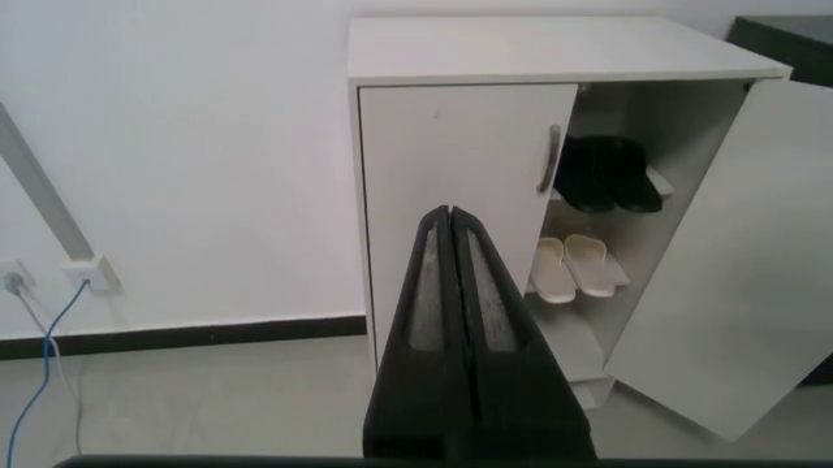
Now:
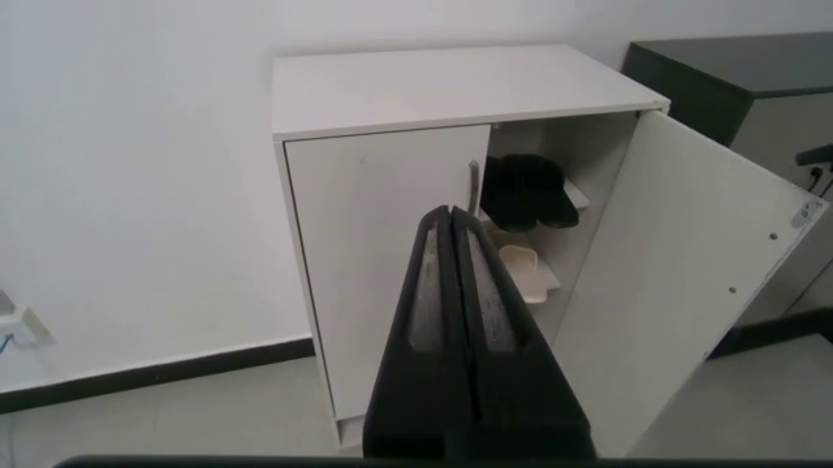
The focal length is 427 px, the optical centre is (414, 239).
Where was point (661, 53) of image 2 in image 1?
[774, 27]
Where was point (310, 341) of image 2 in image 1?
[363, 319]
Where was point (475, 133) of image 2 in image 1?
[561, 93]
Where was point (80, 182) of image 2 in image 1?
[158, 136]
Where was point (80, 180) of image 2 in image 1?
[158, 134]
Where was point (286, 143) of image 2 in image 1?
[361, 89]
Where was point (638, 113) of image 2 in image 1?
[748, 85]
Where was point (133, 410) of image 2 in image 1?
[187, 366]
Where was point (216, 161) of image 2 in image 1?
[285, 124]
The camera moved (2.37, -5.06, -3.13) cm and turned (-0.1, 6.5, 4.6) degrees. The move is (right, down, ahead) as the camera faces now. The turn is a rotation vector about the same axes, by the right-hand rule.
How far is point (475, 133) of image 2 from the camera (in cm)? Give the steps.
In image 1: (561, 93)
Lens distortion: small
Without the rotation = (561, 93) rotated by (0.1, -6.5, -4.6) degrees = (497, 87)
Parallax in y = 87 - 133 = -46 px
Pixels from centre = 87 - 239 = -152 px
Depth = (focal length · move down - pixels from centre · move ahead) / parallax = (427 · (-5.06) - (-152) · (-3.13)) / (-46) = (-2160.62 - 475.76) / (-46) = -2636.38 / (-46) = 57.3 cm
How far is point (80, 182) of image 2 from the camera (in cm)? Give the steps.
In image 1: (158, 136)
Lens distortion: small
Without the rotation = (158, 136) rotated by (0.1, -6.5, -4.6) degrees = (79, 151)
Parallax in y = 151 - 182 = -31 px
Pixels from centre = 151 - 239 = -88 px
Depth = (focal length · move down - pixels from centre · move ahead) / parallax = (427 · (-5.06) - (-88) · (-3.13)) / (-31) = (-2160.62 - 275.44) / (-31) = -2436.06 / (-31) = 78.6 cm
